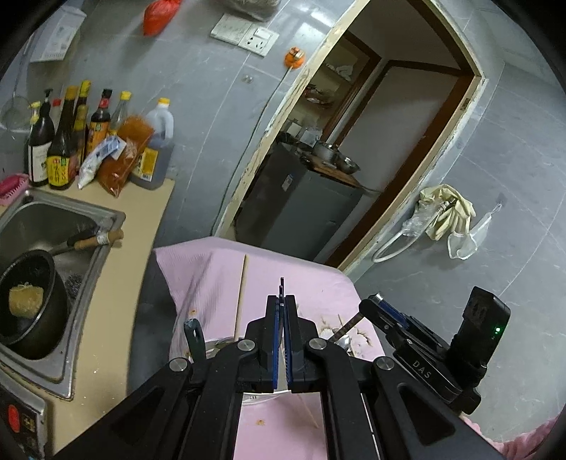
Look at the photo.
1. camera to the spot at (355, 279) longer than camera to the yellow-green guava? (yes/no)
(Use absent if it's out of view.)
absent
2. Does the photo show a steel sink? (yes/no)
Yes.
